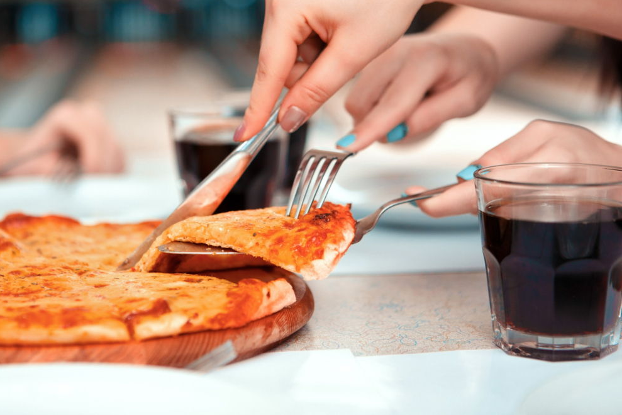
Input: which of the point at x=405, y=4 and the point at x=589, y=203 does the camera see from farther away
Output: The point at x=405, y=4
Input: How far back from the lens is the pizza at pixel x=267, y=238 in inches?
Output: 24.2 in
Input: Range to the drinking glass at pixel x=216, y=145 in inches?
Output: 32.1 in
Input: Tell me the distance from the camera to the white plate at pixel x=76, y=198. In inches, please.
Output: 37.7 in
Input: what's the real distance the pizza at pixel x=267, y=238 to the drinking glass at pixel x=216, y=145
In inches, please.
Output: 8.3 in
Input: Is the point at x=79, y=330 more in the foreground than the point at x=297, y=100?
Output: Yes
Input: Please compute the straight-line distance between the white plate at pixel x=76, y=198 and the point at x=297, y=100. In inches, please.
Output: 13.5 in
